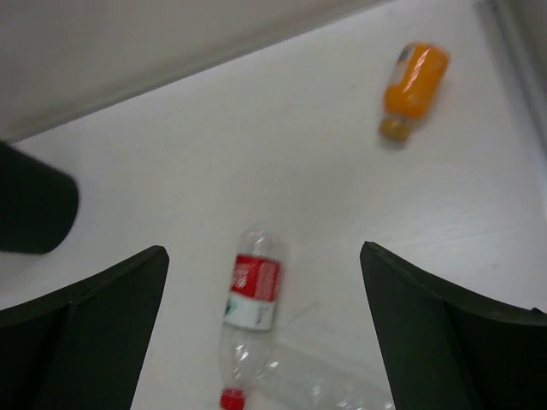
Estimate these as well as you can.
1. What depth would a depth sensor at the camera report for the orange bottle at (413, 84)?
The camera is 42.0 cm from the orange bottle at (413, 84).
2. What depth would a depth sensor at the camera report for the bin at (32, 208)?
The camera is 60.2 cm from the bin at (32, 208).
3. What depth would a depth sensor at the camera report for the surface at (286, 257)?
The camera is 48.0 cm from the surface at (286, 257).
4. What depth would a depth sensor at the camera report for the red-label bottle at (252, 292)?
The camera is 42.1 cm from the red-label bottle at (252, 292).
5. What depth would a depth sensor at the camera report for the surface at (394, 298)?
The camera is 10.7 cm from the surface at (394, 298).
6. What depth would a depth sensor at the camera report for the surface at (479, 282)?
The camera is 38.1 cm from the surface at (479, 282).
